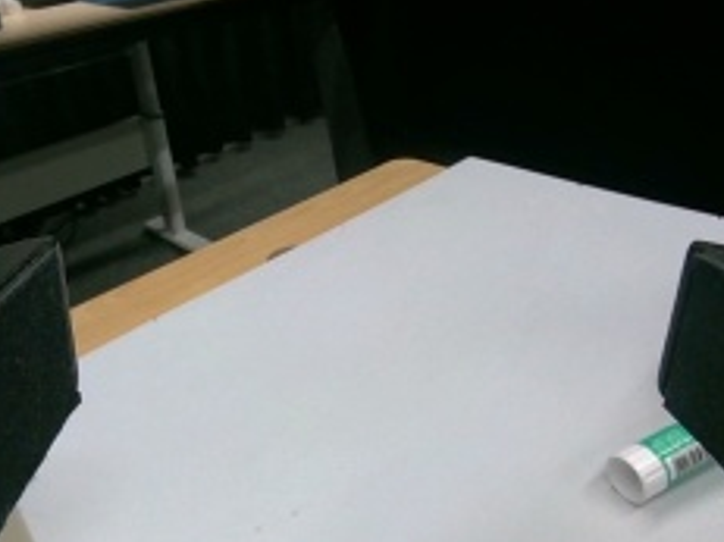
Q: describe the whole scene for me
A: A table with a wood-look edge is mostly covered by a white sheet or board, and a green and white tube with a barcode lies at the lower right. Dark gripper fingers show at the left and right edges. Behind it is another table with a metal leg, and the rest of the background is dark.
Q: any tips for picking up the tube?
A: Close the fingers across its sides rather than end to end, and gently, since it's round and could roll.
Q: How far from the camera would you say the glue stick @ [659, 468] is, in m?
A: 0.33m
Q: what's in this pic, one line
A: A gripper's view of a mostly bare white surface on a wooden table, with a small cylindrical item partly hidden behind the right finger.
